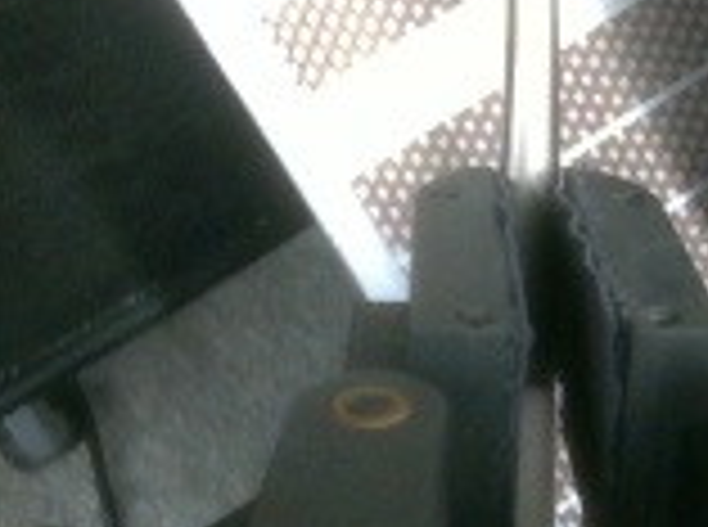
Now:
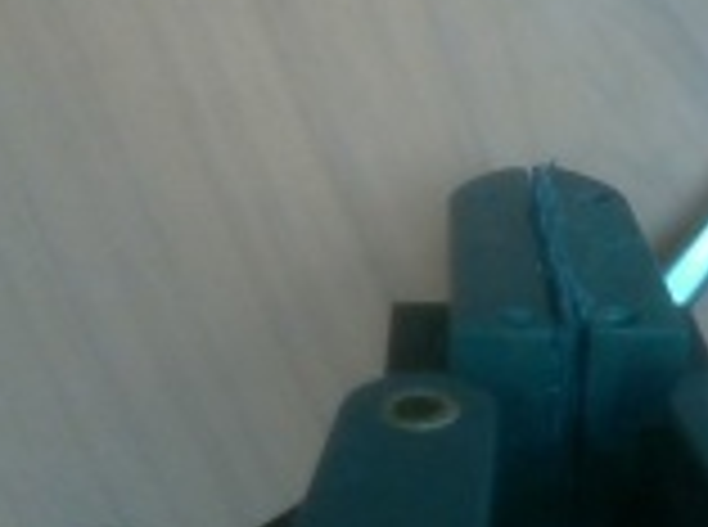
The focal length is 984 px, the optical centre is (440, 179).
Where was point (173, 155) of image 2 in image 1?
out of view
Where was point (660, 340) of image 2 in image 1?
on the gripper
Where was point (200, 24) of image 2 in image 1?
out of view
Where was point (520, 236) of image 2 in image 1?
on the gripper
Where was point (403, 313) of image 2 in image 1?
on the gripper
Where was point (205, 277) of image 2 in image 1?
out of view
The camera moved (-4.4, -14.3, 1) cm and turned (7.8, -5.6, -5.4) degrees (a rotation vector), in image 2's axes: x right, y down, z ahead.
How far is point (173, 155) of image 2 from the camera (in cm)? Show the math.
Same point in image 1: out of view, so can't triangulate
Depth: about 11.6 cm
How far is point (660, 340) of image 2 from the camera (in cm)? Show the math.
Same point in image 1: it moves with the camera, so can't triangulate
Depth: about 7.5 cm
